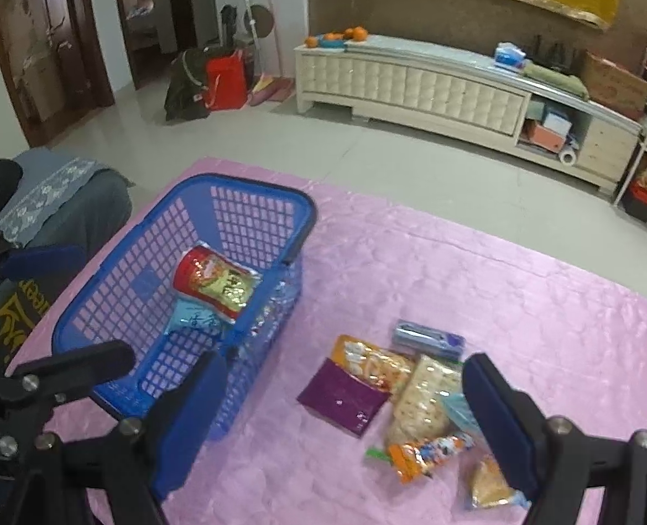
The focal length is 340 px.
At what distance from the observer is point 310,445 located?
0.952ft

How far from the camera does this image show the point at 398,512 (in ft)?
0.792

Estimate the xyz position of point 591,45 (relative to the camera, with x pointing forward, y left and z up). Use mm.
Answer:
(971, -1251, 1049)

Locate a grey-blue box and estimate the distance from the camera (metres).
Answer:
(428, 337), 0.339 metres

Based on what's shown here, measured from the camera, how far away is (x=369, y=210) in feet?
1.644

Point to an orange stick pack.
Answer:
(425,455)

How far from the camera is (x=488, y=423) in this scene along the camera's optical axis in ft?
0.279

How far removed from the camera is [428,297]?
396 millimetres

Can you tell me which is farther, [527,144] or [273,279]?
[527,144]

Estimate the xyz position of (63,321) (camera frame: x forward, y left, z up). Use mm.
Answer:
(240, 239, -53)

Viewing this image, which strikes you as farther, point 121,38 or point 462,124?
point 121,38

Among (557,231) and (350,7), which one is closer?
(557,231)

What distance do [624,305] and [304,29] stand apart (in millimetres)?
1960

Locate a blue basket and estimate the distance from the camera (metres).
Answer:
[132,325], 0.325 metres

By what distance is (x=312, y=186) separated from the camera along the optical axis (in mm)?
543

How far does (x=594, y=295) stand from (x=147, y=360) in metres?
0.601

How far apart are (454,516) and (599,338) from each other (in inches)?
11.79

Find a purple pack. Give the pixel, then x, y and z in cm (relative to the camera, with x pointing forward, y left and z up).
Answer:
[342,399], at (30.7, -1.7, -13.2)

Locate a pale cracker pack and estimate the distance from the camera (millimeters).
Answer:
[422, 402], 300 millimeters

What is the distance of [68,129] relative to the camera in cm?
203.5

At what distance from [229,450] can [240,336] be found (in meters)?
0.144

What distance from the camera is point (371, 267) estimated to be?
429 mm
